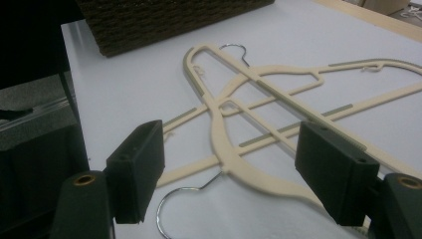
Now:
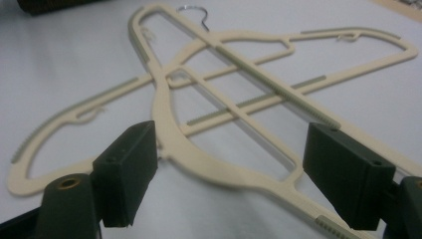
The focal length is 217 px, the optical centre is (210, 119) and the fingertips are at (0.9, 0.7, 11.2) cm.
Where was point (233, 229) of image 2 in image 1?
[281, 228]
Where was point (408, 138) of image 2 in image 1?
out of view
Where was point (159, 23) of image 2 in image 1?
[207, 60]
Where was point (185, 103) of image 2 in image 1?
[236, 128]
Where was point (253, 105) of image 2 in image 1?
[291, 130]
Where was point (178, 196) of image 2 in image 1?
[237, 202]
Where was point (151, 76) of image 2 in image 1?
[206, 106]
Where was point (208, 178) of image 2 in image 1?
[259, 188]
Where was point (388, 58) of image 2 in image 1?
[411, 86]
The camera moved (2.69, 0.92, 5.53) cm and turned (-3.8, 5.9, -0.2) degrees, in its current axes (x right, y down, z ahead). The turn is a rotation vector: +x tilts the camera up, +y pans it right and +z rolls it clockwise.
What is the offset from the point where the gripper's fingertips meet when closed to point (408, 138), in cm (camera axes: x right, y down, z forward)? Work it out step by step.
Match in image 1: out of view, so can't triangulate
Estimated depth ≈ 18.2 cm
Right of the camera ≈ 16.8 cm
Down from the camera ≈ 1.6 cm
From the fingertips = (right, down, depth) - fingertips = (16.8, 1.6, 18.2) - (0.9, 0.7, 11.2) = (15.9, 0.9, 7.0) cm
Between the fingers? no
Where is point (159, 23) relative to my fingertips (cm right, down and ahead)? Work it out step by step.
Match in image 1: (207, 60)
Lens distortion: small
Without the rotation = (207, 60) rotated by (3.8, -5.9, 0.2) degrees = (184, 44)
Parallax in x = 184 - 159 = 25 px
Pixels from centre = 184 - 210 = -26 px
Depth = (focal length × move right - pixels from centre × move ahead) / parallax = (217 × 2.69 - (-26) × 5.53) / 25 = (583.73 - (-143.78)) / 25 = 727.51 / 25 = 29.1 cm
Right of the camera = (x - centre x) × depth / focal length = (159 - 210) × 29.1 / 217 = -6.8 cm
Down from the camera = (y - centre y) × depth / focal length = (23 - 119) × 29.1 / 217 = -12.9 cm
From the fingertips = (right, down, depth) - fingertips = (-6.8, -12.9, 29.1) - (0.9, 0.7, 11.2) = (-7.7, -13.6, 17.9) cm
Between the fingers? no
